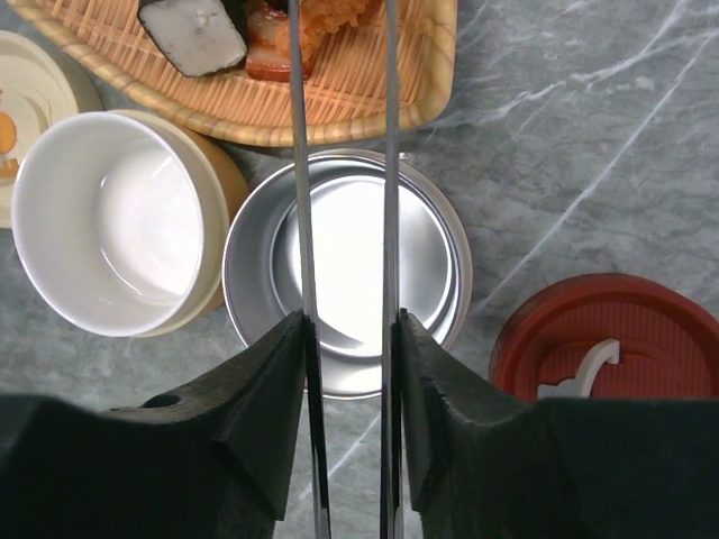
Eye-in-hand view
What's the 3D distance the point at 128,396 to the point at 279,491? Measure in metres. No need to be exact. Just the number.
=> 0.24
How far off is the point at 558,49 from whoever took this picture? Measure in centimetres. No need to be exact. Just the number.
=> 21
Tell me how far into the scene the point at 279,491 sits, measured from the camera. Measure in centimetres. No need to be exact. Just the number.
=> 10
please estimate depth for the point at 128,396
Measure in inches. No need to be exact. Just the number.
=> 12
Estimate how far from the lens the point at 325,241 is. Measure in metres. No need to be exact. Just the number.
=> 0.24
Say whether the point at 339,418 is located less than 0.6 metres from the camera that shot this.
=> yes
